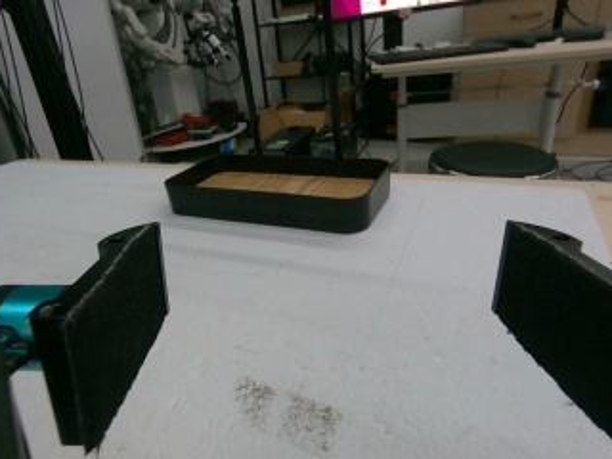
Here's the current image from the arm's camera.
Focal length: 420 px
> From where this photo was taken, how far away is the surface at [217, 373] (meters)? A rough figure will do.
approximately 0.20 m
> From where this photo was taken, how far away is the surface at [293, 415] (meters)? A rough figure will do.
approximately 0.18 m
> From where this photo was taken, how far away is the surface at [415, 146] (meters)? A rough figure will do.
approximately 2.71 m
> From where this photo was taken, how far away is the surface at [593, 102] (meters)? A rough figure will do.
approximately 2.29 m
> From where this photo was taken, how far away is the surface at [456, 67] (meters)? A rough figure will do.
approximately 1.34 m
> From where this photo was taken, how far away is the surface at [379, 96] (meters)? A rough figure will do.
approximately 2.84 m
